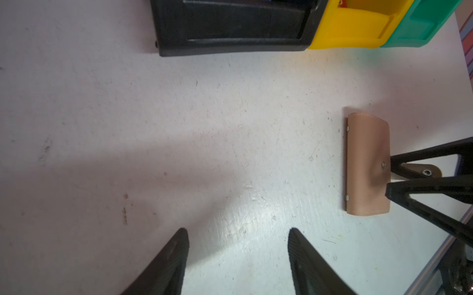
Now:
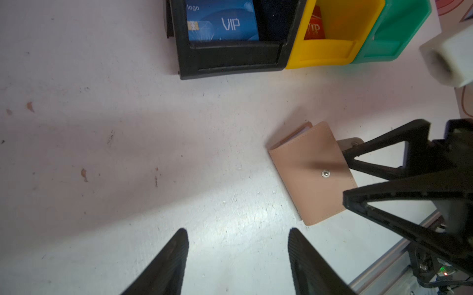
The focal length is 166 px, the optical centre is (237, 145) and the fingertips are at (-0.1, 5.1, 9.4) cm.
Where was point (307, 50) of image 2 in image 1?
[338, 22]
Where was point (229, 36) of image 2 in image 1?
out of view
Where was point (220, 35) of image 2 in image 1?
out of view
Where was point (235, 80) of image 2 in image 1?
[240, 64]
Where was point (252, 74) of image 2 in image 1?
[264, 55]
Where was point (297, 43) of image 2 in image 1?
[329, 10]
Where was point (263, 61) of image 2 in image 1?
[282, 34]
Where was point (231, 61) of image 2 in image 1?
[238, 30]
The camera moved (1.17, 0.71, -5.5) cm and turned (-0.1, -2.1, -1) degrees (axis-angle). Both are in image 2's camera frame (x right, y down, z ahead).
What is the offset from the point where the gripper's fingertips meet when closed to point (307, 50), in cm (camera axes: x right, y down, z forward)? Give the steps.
In image 1: (338, 22)
Lens distortion: small
With the camera's turn undone = (338, 22) rotated by (0.1, 2.1, 1) degrees = (349, 20)
Parallax in x = 349 - 307 = 42 px
Pixels from centre = 349 - 237 = 112 px
Depth = (focal length · move right - pixels from centre · move ahead) / parallax = (166 · 1.17 - 112 · (-5.5)) / 42 = (194.22 - (-616)) / 42 = 810.22 / 42 = 19.3 cm
Right of the camera ≈ 8.1 cm
Down from the camera ≈ -10.4 cm
From the fingertips = (right, down, depth) - fingertips = (8.1, -10.4, 19.3) - (-0.1, 5.1, 9.4) = (8.2, -15.5, 9.9) cm
Between the fingers? no
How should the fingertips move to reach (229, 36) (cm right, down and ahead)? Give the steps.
In image 1: out of view, so can't triangulate
Depth by eye ≈ 18.1 cm
Right of the camera ≈ -0.9 cm
Down from the camera ≈ -11.2 cm
From the fingertips = (right, down, depth) - fingertips = (-0.9, -11.2, 18.1) - (-0.1, 5.1, 9.4) = (-0.8, -16.3, 8.7) cm
Between the fingers? no
